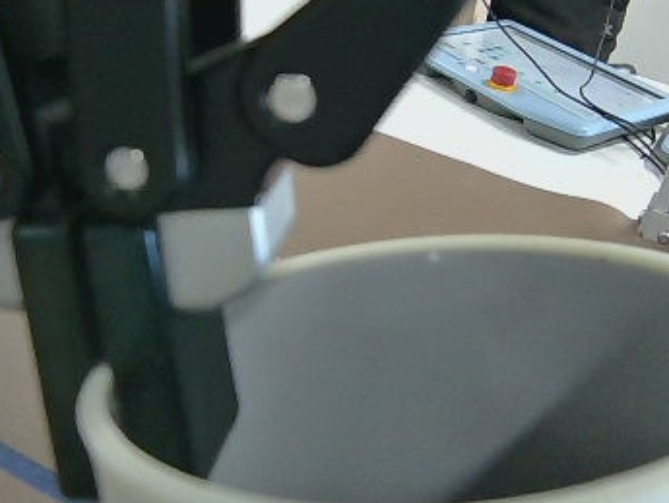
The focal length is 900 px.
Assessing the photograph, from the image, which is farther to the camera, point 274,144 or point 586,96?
point 586,96

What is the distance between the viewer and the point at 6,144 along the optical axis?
0.347 ft

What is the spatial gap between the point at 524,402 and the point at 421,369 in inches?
0.69

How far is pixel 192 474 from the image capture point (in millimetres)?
118

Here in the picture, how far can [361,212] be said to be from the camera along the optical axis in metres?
0.578

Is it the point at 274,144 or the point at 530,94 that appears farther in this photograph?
the point at 530,94

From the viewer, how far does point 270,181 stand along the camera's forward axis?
0.349 ft

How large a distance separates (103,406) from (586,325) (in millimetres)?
74

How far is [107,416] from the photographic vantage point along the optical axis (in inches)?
4.23

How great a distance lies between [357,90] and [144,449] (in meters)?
0.054

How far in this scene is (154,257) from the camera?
10.9cm

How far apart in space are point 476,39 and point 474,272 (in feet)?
3.441

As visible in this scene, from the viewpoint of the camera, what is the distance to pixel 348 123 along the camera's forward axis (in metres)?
0.101

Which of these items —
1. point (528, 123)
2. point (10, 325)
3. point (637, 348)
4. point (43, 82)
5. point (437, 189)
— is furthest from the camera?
point (528, 123)

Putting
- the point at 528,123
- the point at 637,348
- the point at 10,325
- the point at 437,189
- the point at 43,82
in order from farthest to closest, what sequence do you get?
the point at 528,123
the point at 437,189
the point at 10,325
the point at 637,348
the point at 43,82

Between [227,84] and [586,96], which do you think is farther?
[586,96]

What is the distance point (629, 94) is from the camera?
3.508 ft

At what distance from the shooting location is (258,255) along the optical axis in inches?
4.21

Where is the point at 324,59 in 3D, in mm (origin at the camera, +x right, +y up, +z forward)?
(-1, 21, 96)

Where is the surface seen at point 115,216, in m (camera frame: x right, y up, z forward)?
(-0.026, 0.004, 0.107)

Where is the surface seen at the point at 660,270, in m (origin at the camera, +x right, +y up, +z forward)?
(0.048, -0.003, 0.131)

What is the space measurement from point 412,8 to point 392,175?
53.6 cm
